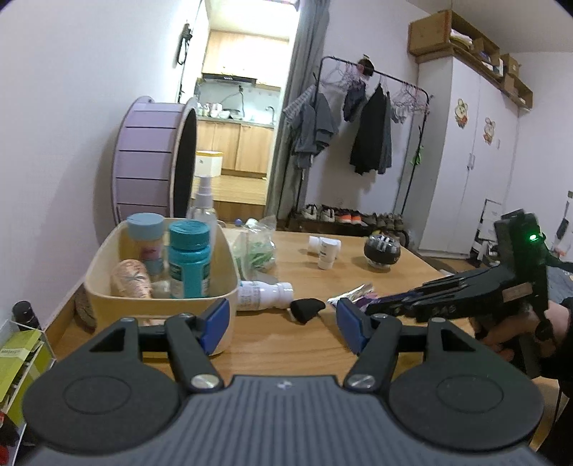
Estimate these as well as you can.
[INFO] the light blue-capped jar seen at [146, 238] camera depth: 29.0 centimeters
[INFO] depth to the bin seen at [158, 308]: 17.8 centimeters
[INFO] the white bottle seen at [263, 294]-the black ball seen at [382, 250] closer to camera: the white bottle
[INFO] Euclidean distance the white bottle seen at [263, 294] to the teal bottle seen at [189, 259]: 9.2 centimeters
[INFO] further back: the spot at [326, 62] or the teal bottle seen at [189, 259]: the spot at [326, 62]
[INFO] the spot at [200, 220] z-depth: 30.2 centimeters
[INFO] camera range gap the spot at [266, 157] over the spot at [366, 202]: 121.9 centimeters
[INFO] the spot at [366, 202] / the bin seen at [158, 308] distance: 238.6 centimeters
